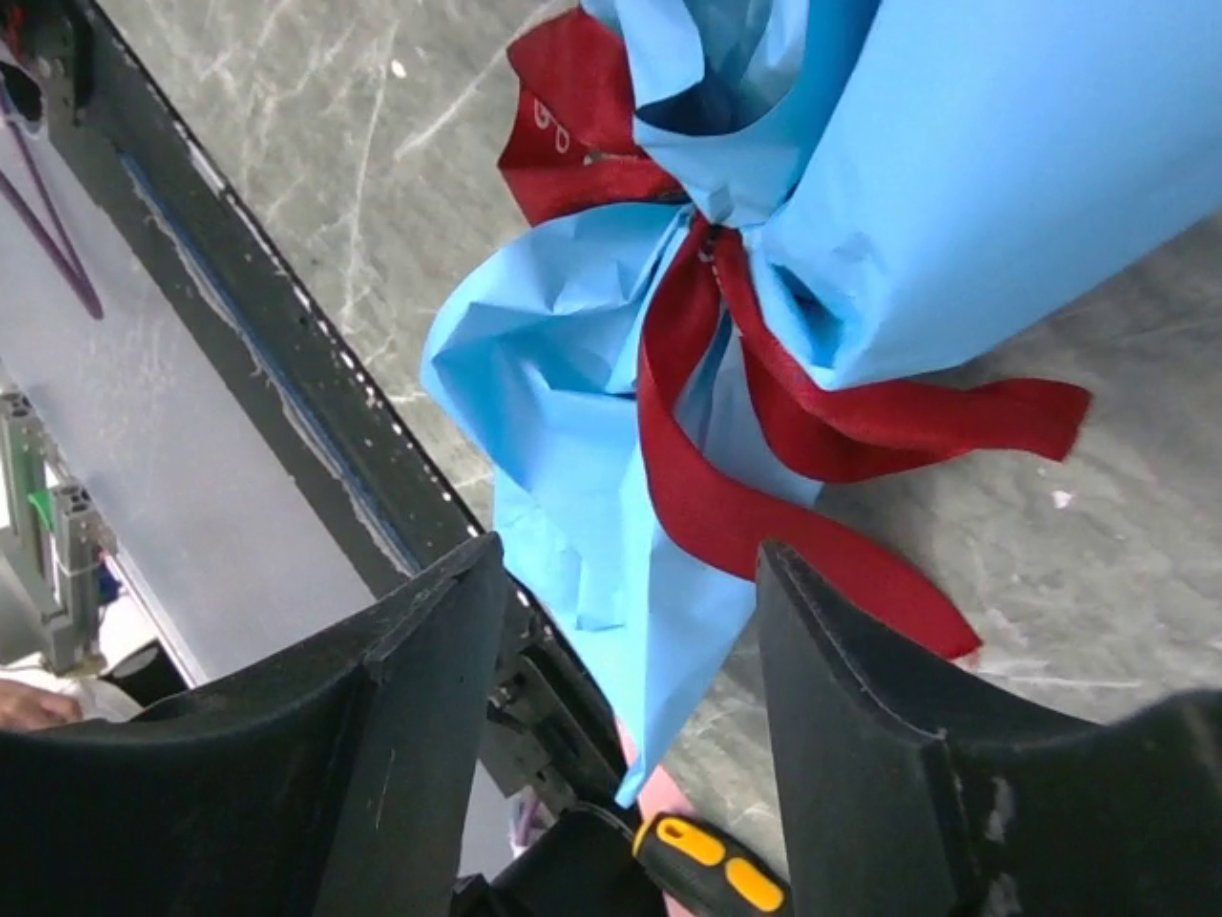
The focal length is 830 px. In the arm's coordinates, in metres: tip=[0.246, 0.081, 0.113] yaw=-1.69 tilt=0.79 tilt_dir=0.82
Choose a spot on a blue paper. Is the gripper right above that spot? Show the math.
Blue paper: pixel (1003, 144)
Where the gripper would land: (814, 440)
Error right in the picture ~ 0.053 m
Error up in the picture ~ 0.073 m
Picture right, in the arm's axes = (cos(yaw), sin(yaw)) = (cos(-1.69), sin(-1.69)) = (-0.119, -0.993)
Picture up, in the arm's axes = (-sin(yaw), cos(yaw)) = (0.993, -0.119)
Move = error right * picture right + error up * picture up = 0.053 * (-0.119, -0.993) + 0.073 * (0.993, -0.119) = (0.066, -0.061) m
New position = tip + move = (0.246, 0.081) + (0.066, -0.061) = (0.312, 0.020) m
Length of the move = sqrt(0.066**2 + (-0.061)**2) = 0.090 m
Lined up (within 0.02 m)? 0.090 >= 0.02, so no
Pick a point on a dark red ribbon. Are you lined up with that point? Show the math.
Dark red ribbon: pixel (886, 428)
Where the gripper would land: (814, 440)
Error right in the picture ~ 0.024 m
Error up in the picture ~ 0.015 m
Picture right, in the arm's axes = (cos(yaw), sin(yaw)) = (cos(-1.69), sin(-1.69)) = (-0.119, -0.993)
Picture up, in the arm's axes = (-sin(yaw), cos(yaw)) = (0.993, -0.119)
Move = error right * picture right + error up * picture up = 0.024 * (-0.119, -0.993) + 0.015 * (0.993, -0.119) = (0.012, -0.026) m
New position = tip + move = (0.246, 0.081) + (0.012, -0.026) = (0.258, 0.055) m
Length of the move = sqrt(0.012**2 + (-0.026)**2) = 0.029 m
Lined up (within 0.02 m)? 0.029 >= 0.02, so no
